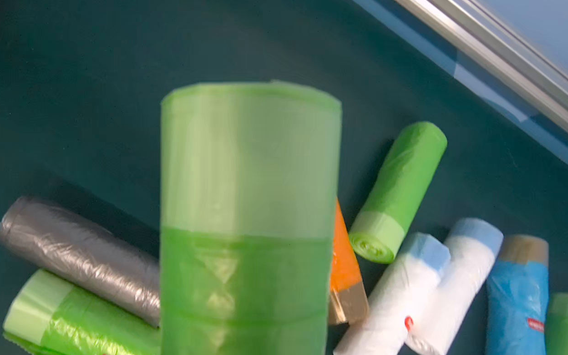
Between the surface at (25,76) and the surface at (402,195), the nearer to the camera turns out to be the surface at (25,76).
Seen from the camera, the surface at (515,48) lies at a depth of 0.387m.
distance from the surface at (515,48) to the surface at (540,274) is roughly 0.225m
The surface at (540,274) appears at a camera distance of 0.359m.
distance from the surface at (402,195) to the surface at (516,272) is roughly 0.153m
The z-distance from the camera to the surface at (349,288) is 0.268m.
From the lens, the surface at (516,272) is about 0.356m away.
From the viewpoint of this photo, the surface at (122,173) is 0.250m away.
